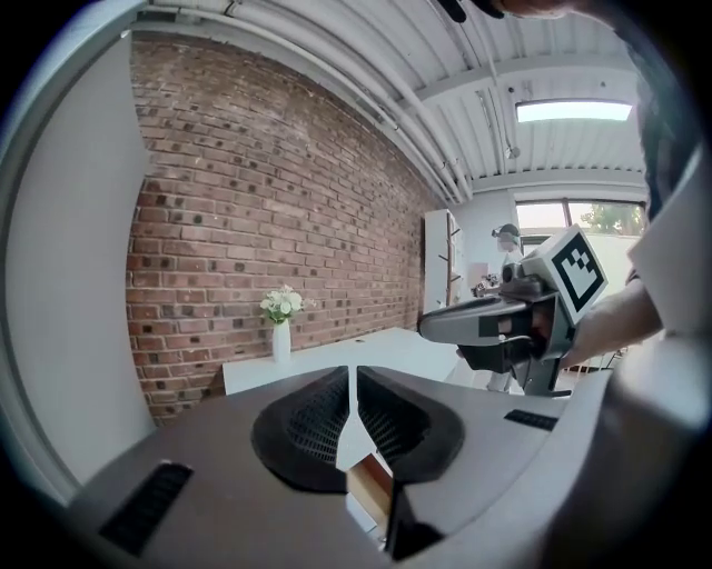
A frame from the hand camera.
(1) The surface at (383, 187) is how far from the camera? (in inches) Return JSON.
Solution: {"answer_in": 48.5}
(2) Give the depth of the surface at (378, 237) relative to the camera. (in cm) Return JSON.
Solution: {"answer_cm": 121.0}
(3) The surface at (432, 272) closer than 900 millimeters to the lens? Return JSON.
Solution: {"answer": false}
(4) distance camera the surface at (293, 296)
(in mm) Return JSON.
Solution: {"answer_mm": 640}
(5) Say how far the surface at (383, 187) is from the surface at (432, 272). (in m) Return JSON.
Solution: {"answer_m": 0.945}
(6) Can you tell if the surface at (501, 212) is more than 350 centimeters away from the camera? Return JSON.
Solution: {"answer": false}
